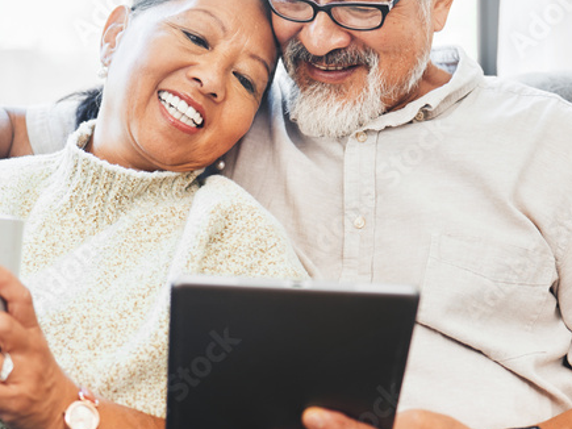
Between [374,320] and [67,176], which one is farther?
[67,176]

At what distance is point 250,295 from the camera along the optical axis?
0.80 m

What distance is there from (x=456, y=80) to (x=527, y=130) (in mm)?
129

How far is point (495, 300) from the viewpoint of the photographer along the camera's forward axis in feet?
4.15

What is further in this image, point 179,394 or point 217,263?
point 217,263

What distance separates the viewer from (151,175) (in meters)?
1.23

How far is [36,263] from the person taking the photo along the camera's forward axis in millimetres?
1187

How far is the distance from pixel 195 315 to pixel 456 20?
197 centimetres

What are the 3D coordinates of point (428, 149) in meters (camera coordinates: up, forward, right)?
(0.10, 1.34, 0.21)

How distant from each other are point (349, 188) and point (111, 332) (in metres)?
0.41

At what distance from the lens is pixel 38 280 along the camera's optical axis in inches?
46.0

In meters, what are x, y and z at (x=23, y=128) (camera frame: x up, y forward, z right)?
(0.15, 1.50, -0.45)

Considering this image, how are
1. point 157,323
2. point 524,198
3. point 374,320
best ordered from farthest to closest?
point 524,198
point 157,323
point 374,320

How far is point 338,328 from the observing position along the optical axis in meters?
0.83

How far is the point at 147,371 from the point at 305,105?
470mm

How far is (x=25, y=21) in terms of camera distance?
2169 millimetres

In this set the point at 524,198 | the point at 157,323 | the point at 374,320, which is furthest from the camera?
the point at 524,198

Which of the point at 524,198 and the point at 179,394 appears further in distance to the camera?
the point at 524,198

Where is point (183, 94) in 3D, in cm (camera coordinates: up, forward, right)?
(16, 122, -14)

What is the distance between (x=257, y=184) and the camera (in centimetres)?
139

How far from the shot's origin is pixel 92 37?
2.20m

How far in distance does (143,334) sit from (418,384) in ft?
1.23

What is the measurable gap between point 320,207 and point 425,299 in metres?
0.21
